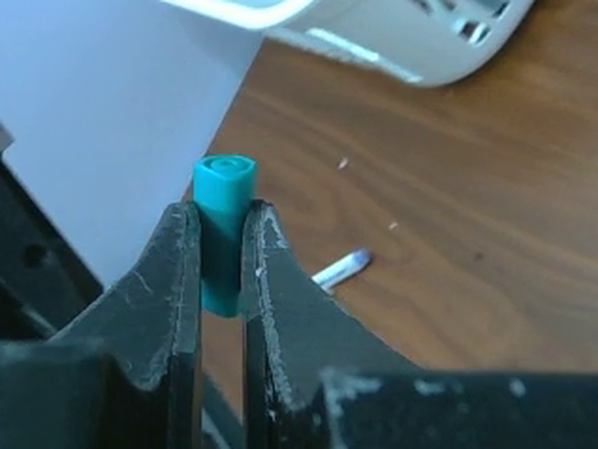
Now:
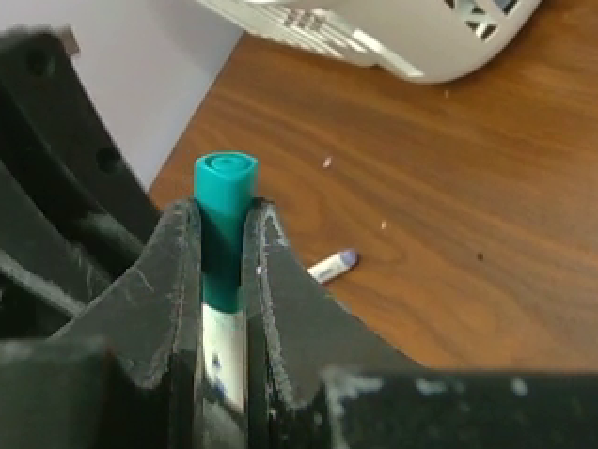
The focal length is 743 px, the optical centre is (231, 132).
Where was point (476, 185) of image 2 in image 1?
[476, 186]
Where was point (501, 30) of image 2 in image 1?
[494, 33]
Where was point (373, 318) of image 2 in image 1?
[385, 316]
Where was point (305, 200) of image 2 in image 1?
[324, 201]
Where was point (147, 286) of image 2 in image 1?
on the gripper
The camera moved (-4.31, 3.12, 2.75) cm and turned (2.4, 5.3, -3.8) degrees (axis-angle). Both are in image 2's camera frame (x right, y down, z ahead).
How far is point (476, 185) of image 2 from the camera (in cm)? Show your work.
Match in image 1: (476, 186)
Lens distortion: small
Corrected for the turn = (476, 186) rotated by (-2.4, -5.3, 3.8) degrees = (398, 229)
Shift in x = 398 − 476 = -78 px
Pixels from centre = 398 − 231 = 167 px
Depth = (focal length × move right − pixels from centre × move ahead) / shift = (743 × (-4.31) − 167 × 2.75) / (-78) = (-3202.33 − 459.25) / (-78) = -3661.58 / (-78) = 46.9 cm
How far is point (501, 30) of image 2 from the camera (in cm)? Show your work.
Match in image 1: (494, 33)
Lens distortion: small
Corrected for the turn = (494, 33) rotated by (-2.4, -5.3, 3.8) degrees = (423, 82)
Shift in x = 423 − 501 = -78 px
Pixels from centre = 423 − 231 = 192 px
Depth = (focal length × move right − pixels from centre × move ahead) / shift = (743 × (-4.31) − 192 × 2.75) / (-78) = (-3202.33 − 528) / (-78) = -3730.33 / (-78) = 47.8 cm
